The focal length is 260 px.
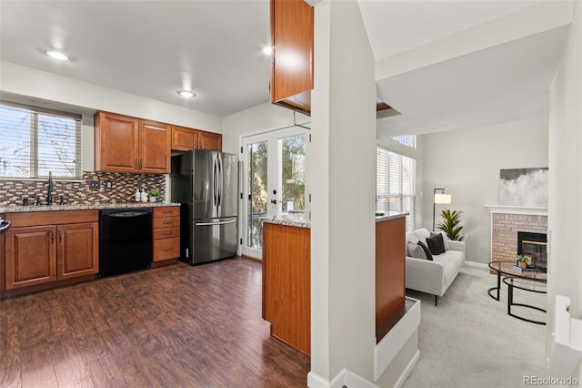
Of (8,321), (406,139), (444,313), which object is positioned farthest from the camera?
(406,139)

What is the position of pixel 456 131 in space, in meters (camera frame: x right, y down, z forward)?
(3.59, -1.35, 5.67)

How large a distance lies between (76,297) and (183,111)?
2.96 m

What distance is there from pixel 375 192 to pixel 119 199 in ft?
12.7

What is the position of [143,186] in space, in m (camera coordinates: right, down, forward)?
(-2.40, -0.13, 4.23)

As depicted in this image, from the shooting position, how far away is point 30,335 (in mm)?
1967

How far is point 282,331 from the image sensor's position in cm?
188

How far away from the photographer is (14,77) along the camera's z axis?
9.39ft

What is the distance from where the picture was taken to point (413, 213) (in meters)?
5.72

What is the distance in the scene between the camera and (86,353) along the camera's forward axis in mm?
1745

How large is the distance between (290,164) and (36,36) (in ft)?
9.63

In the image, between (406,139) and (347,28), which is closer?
(347,28)

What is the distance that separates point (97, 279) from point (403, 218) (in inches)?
145

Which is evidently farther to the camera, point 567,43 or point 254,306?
point 254,306

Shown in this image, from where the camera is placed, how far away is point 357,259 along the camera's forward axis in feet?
5.28

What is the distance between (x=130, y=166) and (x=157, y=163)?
38cm

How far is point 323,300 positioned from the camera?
4.49ft

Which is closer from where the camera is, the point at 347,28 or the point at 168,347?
the point at 347,28

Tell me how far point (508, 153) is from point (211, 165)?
5477mm

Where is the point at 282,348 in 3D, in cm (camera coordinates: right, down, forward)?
(-6, 108, 183)

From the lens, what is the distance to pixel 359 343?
1.62 metres

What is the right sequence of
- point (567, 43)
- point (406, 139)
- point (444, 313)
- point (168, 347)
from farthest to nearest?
point (406, 139), point (444, 313), point (168, 347), point (567, 43)

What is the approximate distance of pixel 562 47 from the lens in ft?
4.35
